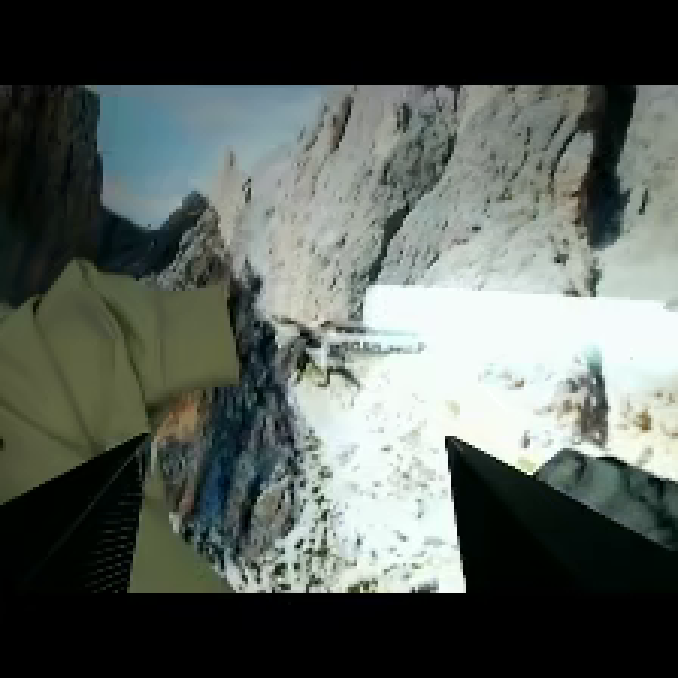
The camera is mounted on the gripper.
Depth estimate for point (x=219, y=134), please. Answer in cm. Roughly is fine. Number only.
58
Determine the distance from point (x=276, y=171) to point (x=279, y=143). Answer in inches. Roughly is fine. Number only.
1
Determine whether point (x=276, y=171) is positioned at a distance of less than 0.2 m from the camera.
no
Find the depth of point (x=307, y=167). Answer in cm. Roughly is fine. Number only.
56
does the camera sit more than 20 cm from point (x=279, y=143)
yes
